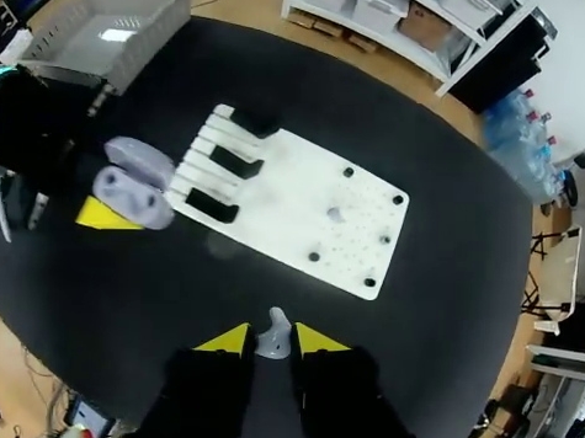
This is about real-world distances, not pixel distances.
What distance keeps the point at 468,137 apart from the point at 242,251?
5.779 feet

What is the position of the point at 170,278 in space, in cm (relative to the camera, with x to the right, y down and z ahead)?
(-14.8, 7.1, 28.6)

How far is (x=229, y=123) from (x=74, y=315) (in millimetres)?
349

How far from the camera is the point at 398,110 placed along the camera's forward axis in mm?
382

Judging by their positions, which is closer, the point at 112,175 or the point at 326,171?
the point at 112,175

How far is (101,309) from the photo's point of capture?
0.261 metres

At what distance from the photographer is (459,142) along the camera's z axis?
0.397 metres

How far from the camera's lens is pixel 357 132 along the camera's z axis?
35.8 cm

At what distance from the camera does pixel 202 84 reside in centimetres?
33.7

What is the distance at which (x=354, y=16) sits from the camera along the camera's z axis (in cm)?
118.7

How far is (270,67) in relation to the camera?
0.360 m

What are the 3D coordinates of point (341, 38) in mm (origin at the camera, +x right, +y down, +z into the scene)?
(330, -1182, 1383)

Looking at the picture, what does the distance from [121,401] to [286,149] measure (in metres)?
0.427

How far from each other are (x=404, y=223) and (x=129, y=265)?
0.372 meters

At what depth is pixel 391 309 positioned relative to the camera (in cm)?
32.0

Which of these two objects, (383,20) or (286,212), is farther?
(383,20)

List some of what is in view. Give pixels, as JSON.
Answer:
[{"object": "pale earbud", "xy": [275, 335]}]

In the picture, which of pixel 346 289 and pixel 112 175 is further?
pixel 346 289
